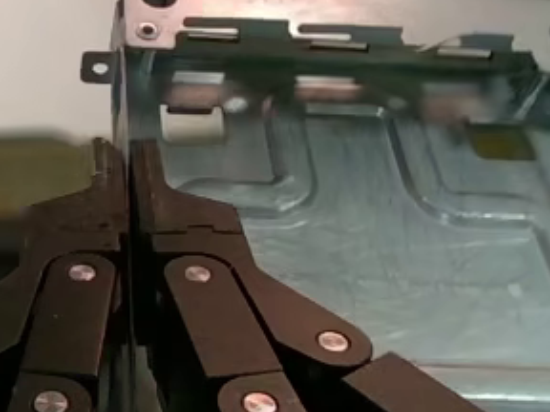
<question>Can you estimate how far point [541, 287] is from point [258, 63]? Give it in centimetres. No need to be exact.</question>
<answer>7 cm or so.</answer>
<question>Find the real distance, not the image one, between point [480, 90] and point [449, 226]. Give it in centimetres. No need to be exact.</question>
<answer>It's about 4 cm.</answer>
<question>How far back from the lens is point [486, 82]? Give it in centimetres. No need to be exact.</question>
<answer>Approximately 21 cm.</answer>
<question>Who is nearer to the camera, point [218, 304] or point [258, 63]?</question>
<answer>Point [218, 304], I think.</answer>
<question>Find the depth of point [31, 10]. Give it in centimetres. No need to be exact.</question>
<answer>Looks like 46 cm.</answer>
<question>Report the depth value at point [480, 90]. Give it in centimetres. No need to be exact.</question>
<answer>About 21 cm.</answer>
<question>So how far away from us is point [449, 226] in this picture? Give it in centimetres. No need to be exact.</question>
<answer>It's about 19 cm away.</answer>
